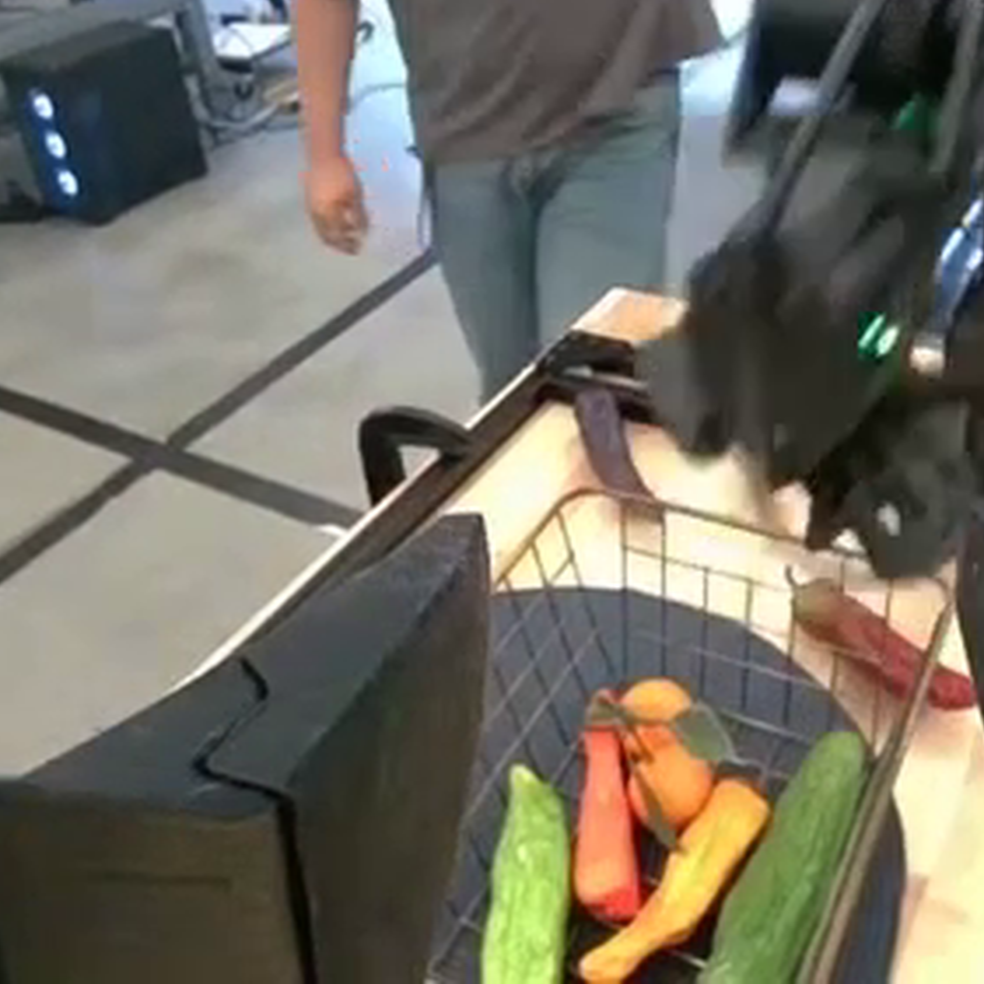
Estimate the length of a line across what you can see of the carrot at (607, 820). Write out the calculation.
Actual size ≈ 10.0 cm
Edge pixels: (607, 726), (607, 919)
Size in the image = 919 - 726 = 193 px
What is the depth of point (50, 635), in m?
1.953
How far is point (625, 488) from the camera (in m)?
0.824
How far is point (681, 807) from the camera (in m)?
0.567
